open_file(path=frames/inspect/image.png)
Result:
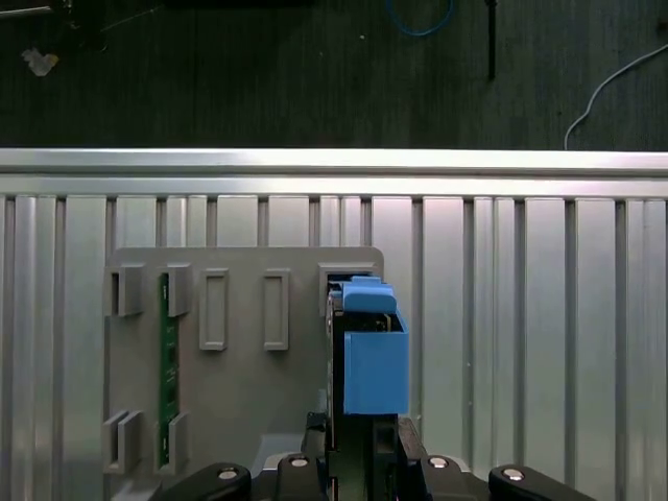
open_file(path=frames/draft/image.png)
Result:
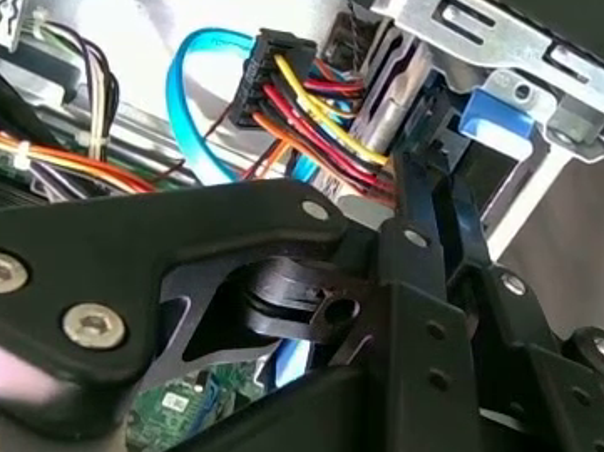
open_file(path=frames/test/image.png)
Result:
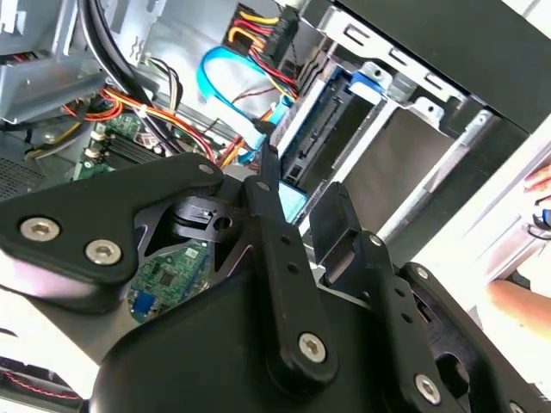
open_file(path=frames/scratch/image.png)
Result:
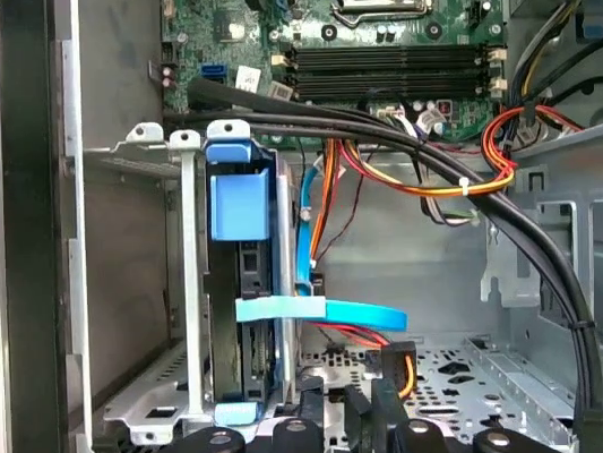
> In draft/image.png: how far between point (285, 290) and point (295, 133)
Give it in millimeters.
63
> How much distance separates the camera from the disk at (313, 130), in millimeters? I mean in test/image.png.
196
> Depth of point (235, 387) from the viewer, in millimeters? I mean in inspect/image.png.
307
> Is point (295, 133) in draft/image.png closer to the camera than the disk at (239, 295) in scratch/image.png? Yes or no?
yes
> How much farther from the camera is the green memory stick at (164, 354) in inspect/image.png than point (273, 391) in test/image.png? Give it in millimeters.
224
